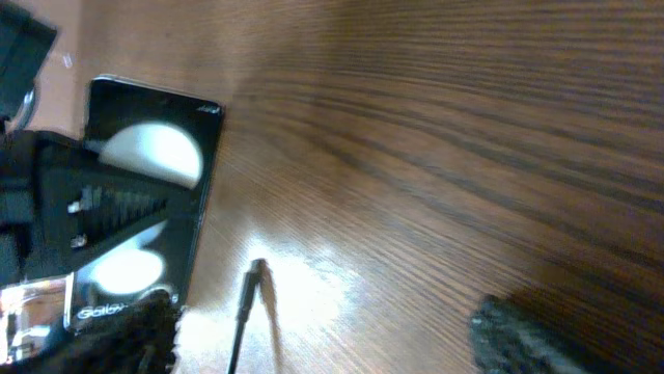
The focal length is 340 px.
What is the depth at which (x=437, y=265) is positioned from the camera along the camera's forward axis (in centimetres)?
11.1

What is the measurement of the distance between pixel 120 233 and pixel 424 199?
171mm

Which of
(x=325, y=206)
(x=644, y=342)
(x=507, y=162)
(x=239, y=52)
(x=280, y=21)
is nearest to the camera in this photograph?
(x=644, y=342)

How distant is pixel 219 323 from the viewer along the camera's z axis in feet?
0.70

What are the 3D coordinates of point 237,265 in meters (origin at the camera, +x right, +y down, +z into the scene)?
(-0.055, 0.047, 0.200)

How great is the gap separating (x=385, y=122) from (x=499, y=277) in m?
0.07

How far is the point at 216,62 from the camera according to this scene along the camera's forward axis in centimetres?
22.7

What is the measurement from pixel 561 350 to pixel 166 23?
34.9 centimetres

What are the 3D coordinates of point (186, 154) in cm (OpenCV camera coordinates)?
(-8.8, -1.9, 20.7)

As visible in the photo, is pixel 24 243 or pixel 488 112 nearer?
pixel 488 112

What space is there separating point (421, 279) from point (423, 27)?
0.286 ft

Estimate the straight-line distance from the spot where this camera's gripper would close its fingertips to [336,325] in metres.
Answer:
0.05

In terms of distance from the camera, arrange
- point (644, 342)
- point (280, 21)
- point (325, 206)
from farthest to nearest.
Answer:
point (280, 21)
point (325, 206)
point (644, 342)

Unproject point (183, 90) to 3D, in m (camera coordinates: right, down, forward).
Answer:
(-0.115, -0.075, 0.265)

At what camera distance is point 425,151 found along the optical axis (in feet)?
0.38

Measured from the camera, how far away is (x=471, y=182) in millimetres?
103

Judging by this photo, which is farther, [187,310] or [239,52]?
[187,310]

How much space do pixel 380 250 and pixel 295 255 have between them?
0.05m

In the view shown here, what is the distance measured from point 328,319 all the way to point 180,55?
0.785ft

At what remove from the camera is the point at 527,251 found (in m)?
0.09

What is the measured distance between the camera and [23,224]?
0.15 meters

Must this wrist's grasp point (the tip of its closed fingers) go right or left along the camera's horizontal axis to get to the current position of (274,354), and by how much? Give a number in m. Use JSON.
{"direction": "left", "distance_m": 0.028}

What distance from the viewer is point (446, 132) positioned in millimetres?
110

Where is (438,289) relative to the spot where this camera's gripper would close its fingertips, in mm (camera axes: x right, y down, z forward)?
(36, -1, 15)

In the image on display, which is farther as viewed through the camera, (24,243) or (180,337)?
(180,337)

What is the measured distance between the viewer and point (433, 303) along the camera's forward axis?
111mm

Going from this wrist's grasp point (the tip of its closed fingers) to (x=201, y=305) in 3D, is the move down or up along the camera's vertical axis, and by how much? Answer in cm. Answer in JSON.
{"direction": "down", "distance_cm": 4.8}
